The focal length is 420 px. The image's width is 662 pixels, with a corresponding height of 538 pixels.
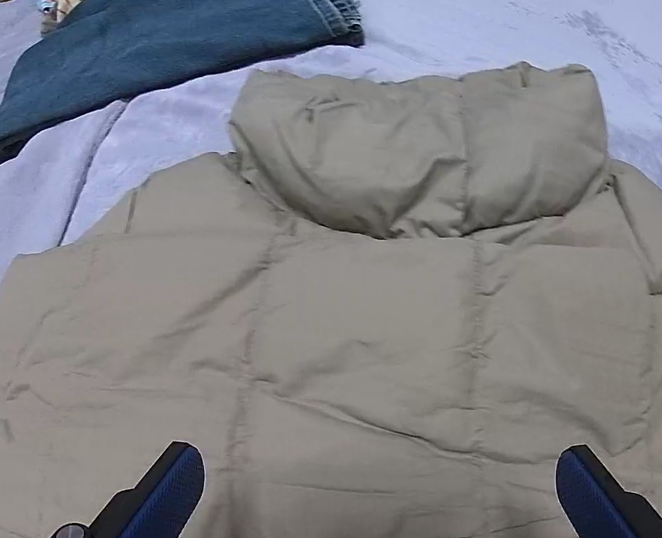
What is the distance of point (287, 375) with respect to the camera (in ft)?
0.535

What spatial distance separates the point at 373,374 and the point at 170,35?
414 mm

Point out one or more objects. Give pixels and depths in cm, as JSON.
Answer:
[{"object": "beige puffer jacket", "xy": [373, 336], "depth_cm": 16.9}]

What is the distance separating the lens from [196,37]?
375mm

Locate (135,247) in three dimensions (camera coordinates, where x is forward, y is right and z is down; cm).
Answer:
(21.4, -10.6, -1.4)

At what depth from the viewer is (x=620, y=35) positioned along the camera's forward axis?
0.452 metres

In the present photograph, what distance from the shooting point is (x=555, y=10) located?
47.9 cm

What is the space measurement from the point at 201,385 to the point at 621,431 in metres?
0.180

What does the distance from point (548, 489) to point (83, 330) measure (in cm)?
22.3

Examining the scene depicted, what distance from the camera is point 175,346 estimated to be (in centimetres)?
17.7

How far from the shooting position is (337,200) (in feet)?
0.698

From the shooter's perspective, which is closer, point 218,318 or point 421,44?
point 218,318

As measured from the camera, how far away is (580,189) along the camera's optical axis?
0.205m

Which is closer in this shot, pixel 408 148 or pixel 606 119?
pixel 408 148

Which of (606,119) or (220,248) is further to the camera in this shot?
(606,119)

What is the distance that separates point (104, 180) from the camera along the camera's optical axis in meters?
0.298

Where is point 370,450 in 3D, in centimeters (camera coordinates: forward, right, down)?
(14.3, 1.3, 6.5)

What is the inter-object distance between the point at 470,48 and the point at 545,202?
0.882ft
